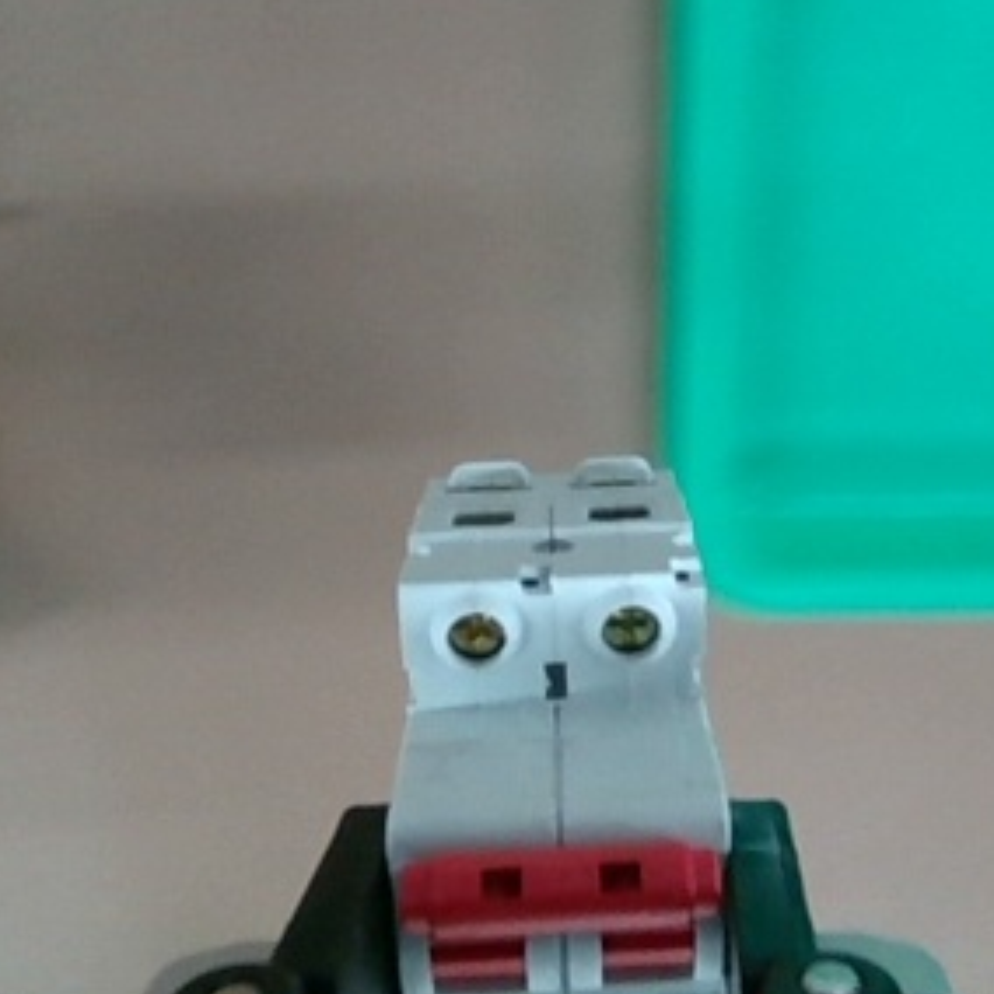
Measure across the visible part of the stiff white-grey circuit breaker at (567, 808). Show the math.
Actual span ≈ 3.5 cm
Edge pixels: (387, 822), (725, 796)
Apparent span = √((725 - 387)² + (822 - 796)²) = 339 px
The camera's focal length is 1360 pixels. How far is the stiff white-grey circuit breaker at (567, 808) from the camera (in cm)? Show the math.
Depth = focal length × actual span / apparent span = 1360 × 3.5 / 339 = 14.0 cm
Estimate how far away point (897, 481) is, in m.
0.465
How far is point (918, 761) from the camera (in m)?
0.522
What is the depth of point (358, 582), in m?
0.475
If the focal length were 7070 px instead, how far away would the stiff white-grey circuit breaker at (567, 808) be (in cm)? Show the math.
Depth = focal length × actual span / apparent span = 7070 × 3.5 / 339 = 73.0 cm
